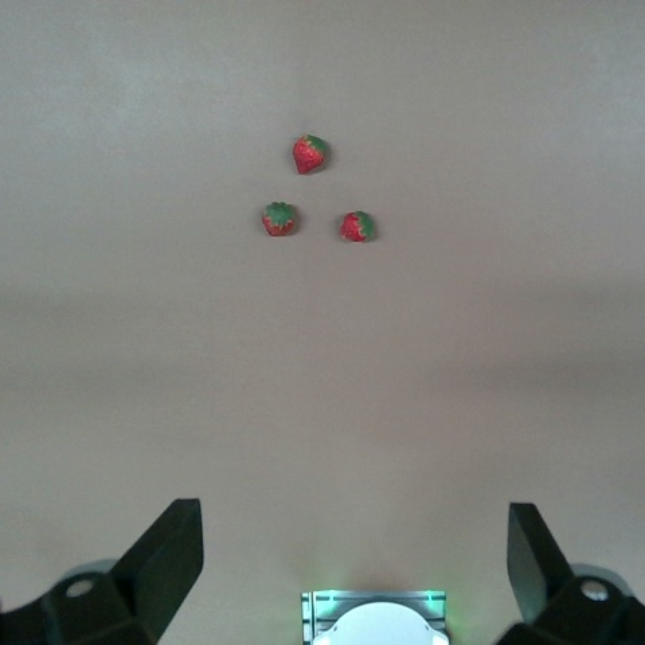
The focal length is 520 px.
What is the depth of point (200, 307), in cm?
57.7
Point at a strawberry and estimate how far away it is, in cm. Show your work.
Position in the image: (308, 151)
Opposite edges: (310, 136), (310, 171)
Size in pixels = 171 − 136 = 35 px
Physical size ≈ 3.3 cm
Depth = focal length × physical size / size in pixels = 520 × 3.3 / 35 = 49.0 cm
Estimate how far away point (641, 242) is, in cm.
56.8
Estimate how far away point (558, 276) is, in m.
0.577
